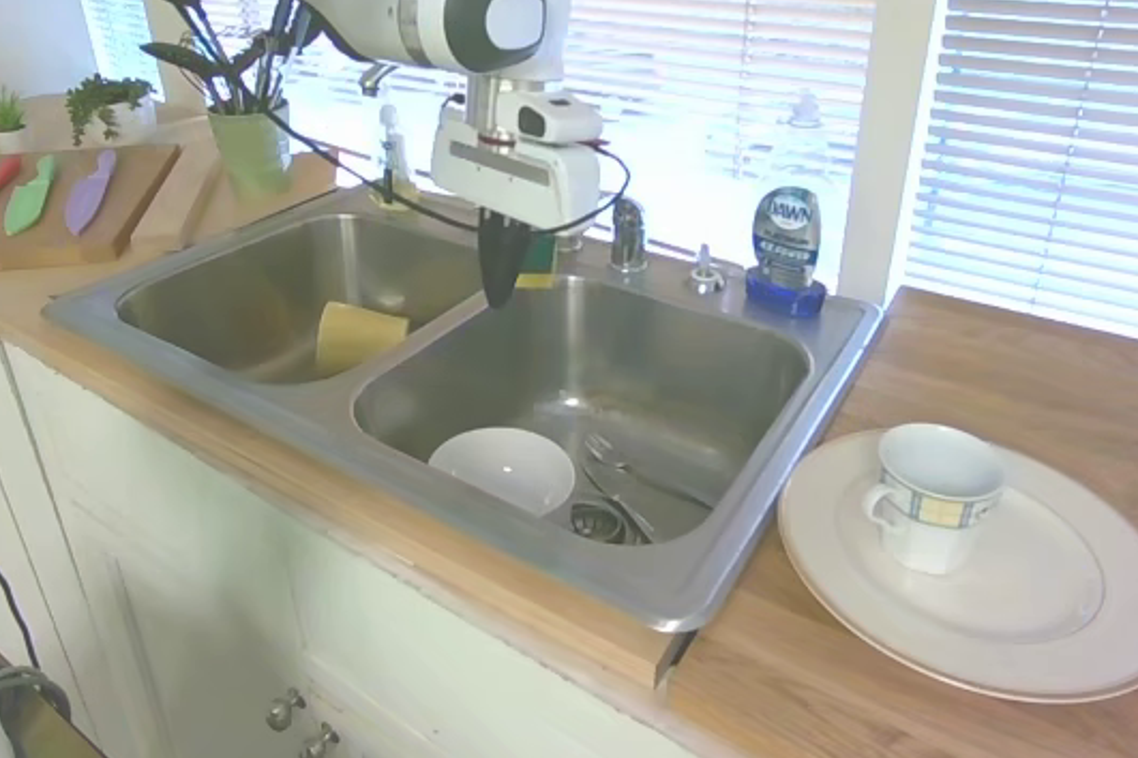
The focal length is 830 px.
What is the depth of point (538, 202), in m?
0.72
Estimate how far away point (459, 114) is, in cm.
80.4
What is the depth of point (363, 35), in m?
0.67
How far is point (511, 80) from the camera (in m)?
0.71
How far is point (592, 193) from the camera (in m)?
0.72
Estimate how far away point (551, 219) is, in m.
0.72
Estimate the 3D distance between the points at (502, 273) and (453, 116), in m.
0.16
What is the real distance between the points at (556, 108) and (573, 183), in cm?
6.7
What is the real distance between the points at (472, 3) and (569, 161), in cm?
15.4
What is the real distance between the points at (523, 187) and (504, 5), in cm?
16.8
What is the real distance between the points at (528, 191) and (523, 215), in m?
0.02
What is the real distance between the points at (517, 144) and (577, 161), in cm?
5.6
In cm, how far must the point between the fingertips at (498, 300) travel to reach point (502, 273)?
3.9
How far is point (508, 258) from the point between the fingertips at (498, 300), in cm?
5.3
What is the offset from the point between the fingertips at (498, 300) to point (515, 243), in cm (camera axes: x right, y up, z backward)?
1.8, 5.6, 3.5
